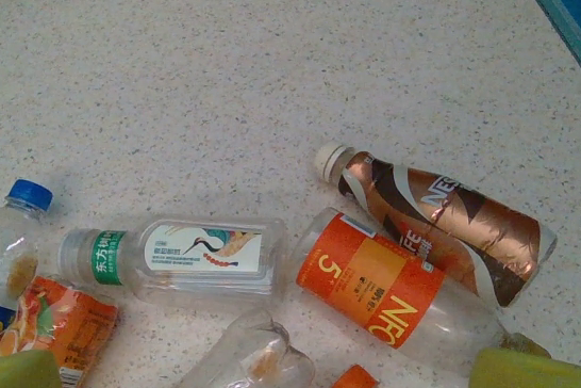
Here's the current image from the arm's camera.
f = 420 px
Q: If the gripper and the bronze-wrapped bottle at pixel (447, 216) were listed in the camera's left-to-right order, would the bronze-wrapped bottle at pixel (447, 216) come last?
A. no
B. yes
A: B
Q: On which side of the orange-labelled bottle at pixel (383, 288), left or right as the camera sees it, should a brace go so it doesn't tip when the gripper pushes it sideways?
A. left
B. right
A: B
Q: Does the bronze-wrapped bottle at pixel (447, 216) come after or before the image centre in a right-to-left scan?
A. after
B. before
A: B
